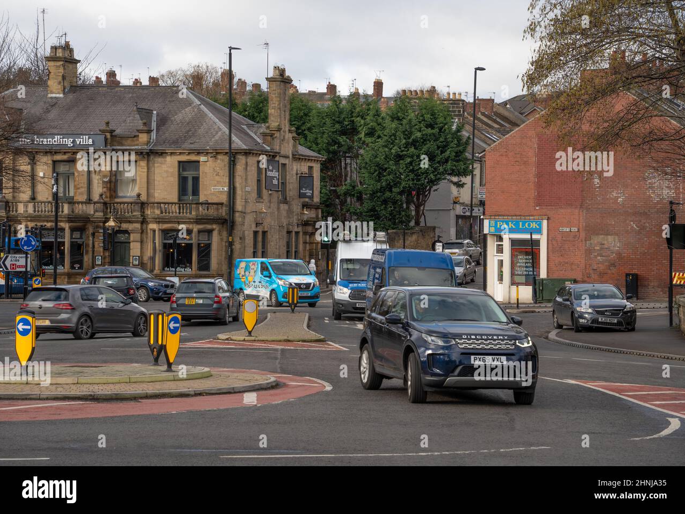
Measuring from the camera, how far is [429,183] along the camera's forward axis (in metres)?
71.9

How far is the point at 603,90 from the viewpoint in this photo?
1040 inches

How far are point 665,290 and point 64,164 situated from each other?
36.8m

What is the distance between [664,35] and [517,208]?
78.8ft

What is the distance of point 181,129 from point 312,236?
44.2 feet

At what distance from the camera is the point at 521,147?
49578mm

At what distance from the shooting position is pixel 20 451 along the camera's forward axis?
972 cm

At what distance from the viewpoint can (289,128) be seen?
6751 centimetres

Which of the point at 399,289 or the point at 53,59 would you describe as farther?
the point at 53,59

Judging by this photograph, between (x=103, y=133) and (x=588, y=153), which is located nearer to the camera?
(x=588, y=153)

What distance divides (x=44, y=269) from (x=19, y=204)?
4294mm

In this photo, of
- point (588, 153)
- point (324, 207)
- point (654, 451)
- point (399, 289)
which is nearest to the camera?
point (654, 451)

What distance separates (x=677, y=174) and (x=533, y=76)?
10.0m

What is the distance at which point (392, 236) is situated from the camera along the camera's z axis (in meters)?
75.2

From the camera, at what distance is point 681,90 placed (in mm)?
28357

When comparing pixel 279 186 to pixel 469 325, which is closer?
pixel 469 325

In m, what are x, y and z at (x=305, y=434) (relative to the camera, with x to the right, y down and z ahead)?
(-0.41, 1.94, 11.10)

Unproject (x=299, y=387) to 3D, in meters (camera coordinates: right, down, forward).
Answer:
(-0.68, 2.07, 16.03)

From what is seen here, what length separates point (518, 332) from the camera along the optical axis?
14.1 meters

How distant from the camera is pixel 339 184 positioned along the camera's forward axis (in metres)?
77.8

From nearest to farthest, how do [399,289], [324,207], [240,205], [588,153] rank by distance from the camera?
[399,289]
[588,153]
[240,205]
[324,207]

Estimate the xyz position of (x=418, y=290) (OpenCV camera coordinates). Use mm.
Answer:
(1153, 508, 15334)

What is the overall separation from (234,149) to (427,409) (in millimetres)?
48535
